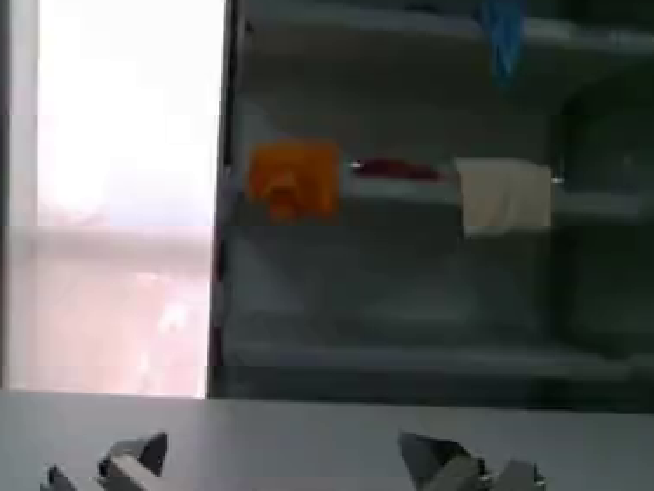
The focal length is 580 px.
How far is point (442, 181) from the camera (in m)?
1.291
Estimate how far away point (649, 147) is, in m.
1.260
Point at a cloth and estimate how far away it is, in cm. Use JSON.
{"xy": [505, 183], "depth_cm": 119.4}
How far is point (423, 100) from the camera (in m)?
1.544
